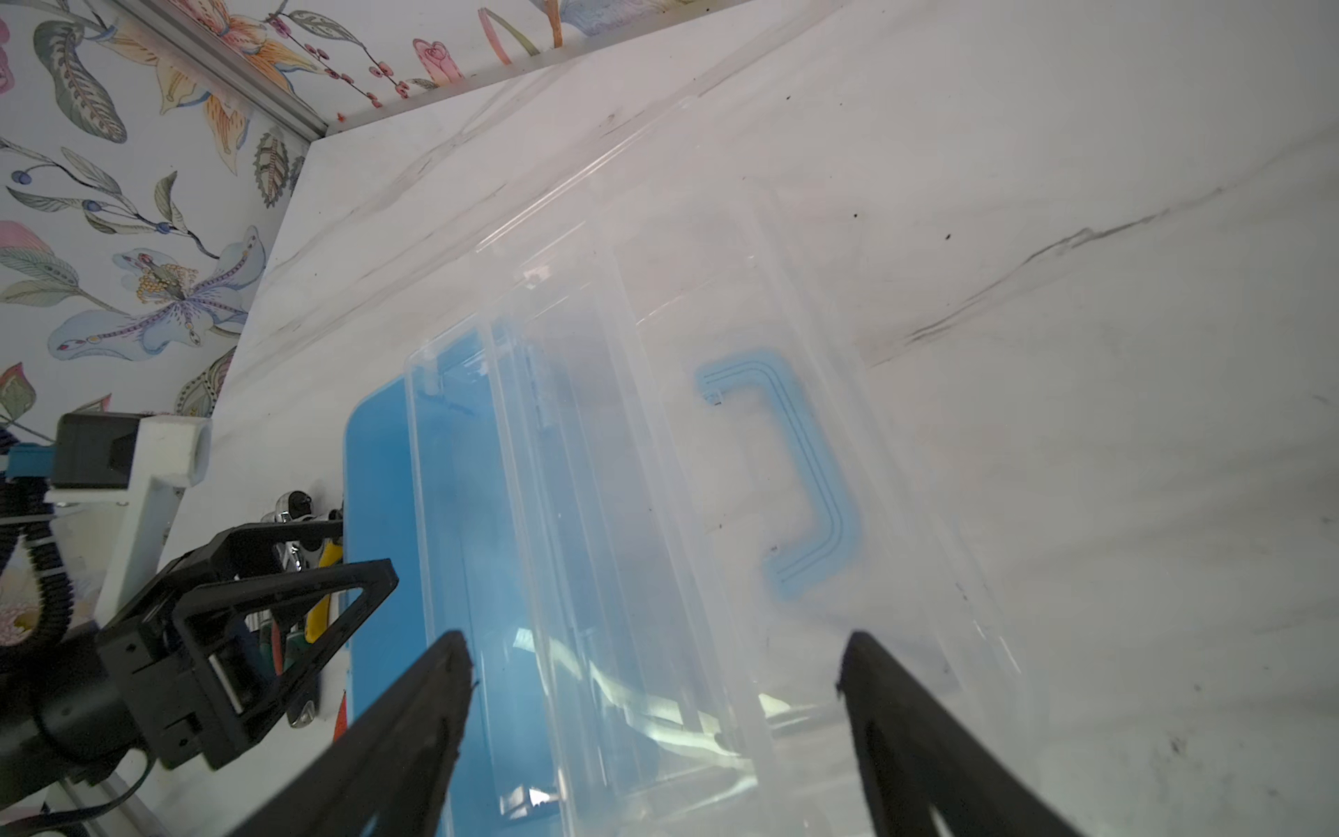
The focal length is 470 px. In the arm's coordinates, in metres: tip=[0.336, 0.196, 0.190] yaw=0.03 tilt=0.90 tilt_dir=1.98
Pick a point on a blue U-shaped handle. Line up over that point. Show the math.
Blue U-shaped handle: pixel (806, 562)
Going straight down, the gripper lands at: (790, 609)
Gap right in the picture ~ 0.011 m
Gap up in the picture ~ 0.022 m
Picture right, in the arm's axes = (cos(yaw), sin(yaw)) = (cos(0.03), sin(0.03)) = (1.000, 0.030)
Picture up, in the arm's axes = (-sin(yaw), cos(yaw)) = (-0.030, 1.000)
Move = gap right * picture right + gap up * picture up = 0.011 * (1.000, 0.030) + 0.022 * (-0.030, 1.000) = (0.010, 0.022) m
Goal = tip + move = (0.336, 0.196) + (0.010, 0.022) = (0.346, 0.218) m
Length of the move = sqrt(0.010**2 + 0.022**2) = 0.024 m
Lined up to begin with (within 0.02 m)? 0.024 >= 0.02, so no
